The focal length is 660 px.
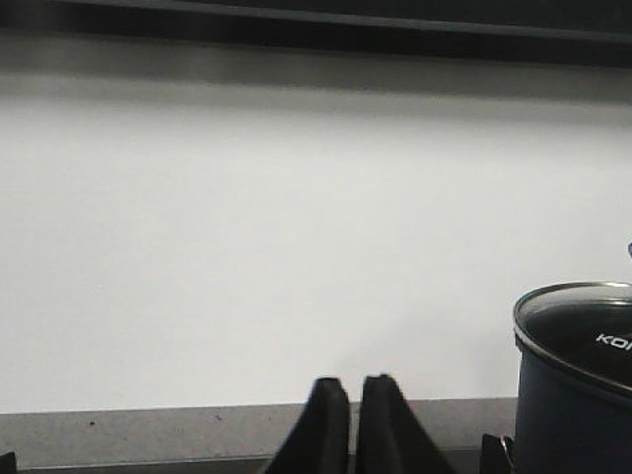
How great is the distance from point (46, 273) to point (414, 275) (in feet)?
1.012

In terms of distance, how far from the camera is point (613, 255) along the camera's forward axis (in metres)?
0.607

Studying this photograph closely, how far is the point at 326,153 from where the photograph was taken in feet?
1.828

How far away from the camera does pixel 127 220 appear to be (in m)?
0.550

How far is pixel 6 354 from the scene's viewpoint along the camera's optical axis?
1.850 feet

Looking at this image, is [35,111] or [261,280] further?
[261,280]

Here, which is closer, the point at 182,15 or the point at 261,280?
the point at 182,15

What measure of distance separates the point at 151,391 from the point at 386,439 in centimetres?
53.1

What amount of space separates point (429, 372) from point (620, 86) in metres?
0.312

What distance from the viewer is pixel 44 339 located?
1.851ft

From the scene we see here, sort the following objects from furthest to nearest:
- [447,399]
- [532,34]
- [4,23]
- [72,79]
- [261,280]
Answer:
[447,399], [261,280], [72,79], [532,34], [4,23]

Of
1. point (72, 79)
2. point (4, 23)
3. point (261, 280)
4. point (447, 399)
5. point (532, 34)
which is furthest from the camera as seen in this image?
point (447, 399)

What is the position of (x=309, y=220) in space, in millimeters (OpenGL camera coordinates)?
(-5, 14, -568)

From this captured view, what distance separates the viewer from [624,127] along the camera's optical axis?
1.917 ft

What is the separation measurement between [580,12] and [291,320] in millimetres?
348

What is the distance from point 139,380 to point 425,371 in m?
0.255

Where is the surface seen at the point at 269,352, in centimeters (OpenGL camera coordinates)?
(-4.1, -10.3, -59.1)

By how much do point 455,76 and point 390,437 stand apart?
50.9 centimetres

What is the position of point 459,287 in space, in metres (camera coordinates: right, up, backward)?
(0.132, -0.046, -0.597)

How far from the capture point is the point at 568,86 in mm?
571

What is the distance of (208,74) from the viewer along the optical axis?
53.4cm

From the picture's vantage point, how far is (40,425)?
562 millimetres

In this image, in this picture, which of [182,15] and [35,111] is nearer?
[182,15]
